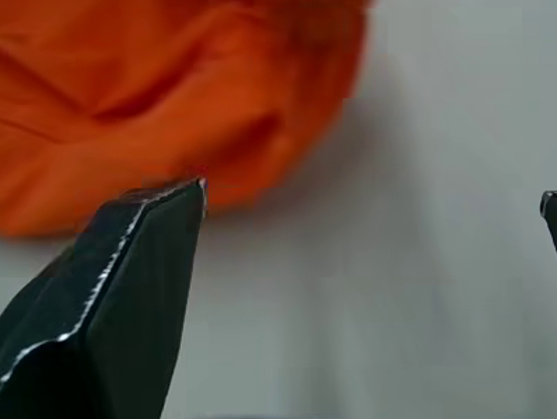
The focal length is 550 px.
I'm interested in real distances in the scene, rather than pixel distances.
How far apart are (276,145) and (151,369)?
114mm

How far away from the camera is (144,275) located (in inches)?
2.83

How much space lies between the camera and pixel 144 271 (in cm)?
7.2

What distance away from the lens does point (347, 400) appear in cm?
17.5

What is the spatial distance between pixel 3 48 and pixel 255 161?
0.13 meters

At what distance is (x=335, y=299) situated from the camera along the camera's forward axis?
0.19 metres

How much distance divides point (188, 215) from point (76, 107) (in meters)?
0.15

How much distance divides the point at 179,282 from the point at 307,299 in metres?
0.11

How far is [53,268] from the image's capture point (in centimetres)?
6.7

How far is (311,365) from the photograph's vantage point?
180 mm

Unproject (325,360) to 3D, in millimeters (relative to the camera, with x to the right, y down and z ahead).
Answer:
(15, 48, 181)

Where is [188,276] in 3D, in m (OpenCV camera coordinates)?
(-0.014, 0.011, 0.092)

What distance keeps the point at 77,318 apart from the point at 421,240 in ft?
0.49

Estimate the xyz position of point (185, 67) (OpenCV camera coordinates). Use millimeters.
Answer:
(-35, -54, 212)

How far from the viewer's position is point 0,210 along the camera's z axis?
0.679 feet

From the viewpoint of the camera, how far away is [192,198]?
96 mm

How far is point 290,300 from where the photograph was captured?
189 millimetres
